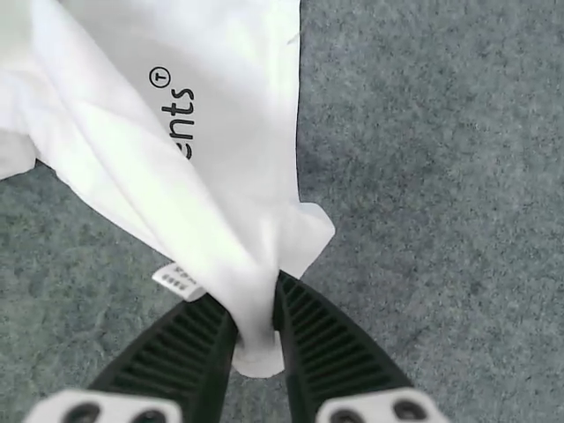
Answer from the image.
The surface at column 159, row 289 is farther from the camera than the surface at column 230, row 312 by 12 centimetres.
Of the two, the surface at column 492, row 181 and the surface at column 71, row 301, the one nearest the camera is the surface at column 71, row 301.
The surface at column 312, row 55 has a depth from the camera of 26 centimetres.
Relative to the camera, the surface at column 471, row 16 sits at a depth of 29 centimetres.
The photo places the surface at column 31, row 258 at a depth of 22 centimetres.
